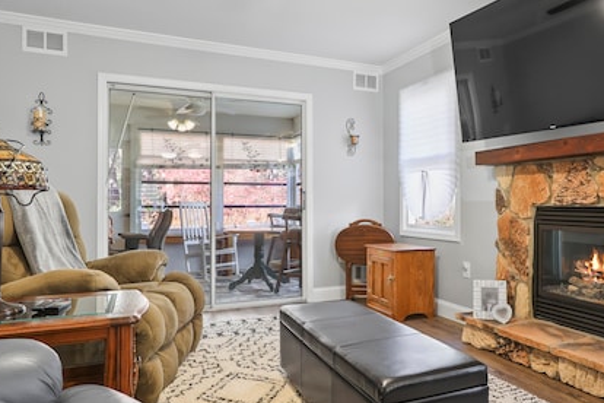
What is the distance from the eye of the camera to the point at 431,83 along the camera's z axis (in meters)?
4.21

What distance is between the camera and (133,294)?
2.20 m

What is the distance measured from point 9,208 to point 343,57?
3.24 metres

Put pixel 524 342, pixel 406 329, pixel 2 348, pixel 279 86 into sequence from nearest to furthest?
pixel 2 348, pixel 406 329, pixel 524 342, pixel 279 86

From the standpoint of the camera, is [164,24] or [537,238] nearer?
[537,238]

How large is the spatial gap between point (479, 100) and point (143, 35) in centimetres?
293

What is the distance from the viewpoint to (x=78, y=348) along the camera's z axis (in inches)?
83.8

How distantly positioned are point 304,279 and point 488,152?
2389mm

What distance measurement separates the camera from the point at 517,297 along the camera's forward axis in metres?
3.11

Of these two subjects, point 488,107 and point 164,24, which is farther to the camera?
point 164,24

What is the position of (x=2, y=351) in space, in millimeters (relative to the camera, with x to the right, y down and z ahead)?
(-777, 391, 1313)

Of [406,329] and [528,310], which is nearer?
[406,329]

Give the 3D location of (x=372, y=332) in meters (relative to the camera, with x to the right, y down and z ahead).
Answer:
(0.32, 0.59, 2.06)

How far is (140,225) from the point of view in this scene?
446 centimetres

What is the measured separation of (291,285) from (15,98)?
9.59 ft

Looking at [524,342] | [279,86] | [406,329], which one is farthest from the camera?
[279,86]

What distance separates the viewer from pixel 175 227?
4.56 m

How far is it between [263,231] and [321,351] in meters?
2.89

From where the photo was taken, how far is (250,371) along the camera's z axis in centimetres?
281

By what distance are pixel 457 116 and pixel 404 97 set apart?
85cm

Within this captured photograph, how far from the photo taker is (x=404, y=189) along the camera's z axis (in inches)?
183

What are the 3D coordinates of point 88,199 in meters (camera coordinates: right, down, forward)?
(-1.76, -0.02, 4.08)

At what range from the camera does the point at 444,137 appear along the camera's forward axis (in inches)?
160
